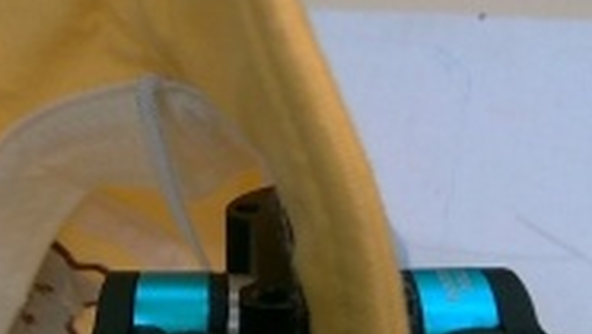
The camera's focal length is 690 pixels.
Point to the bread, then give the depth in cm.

no bread visible

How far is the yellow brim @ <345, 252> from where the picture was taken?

roughly 7.8 cm

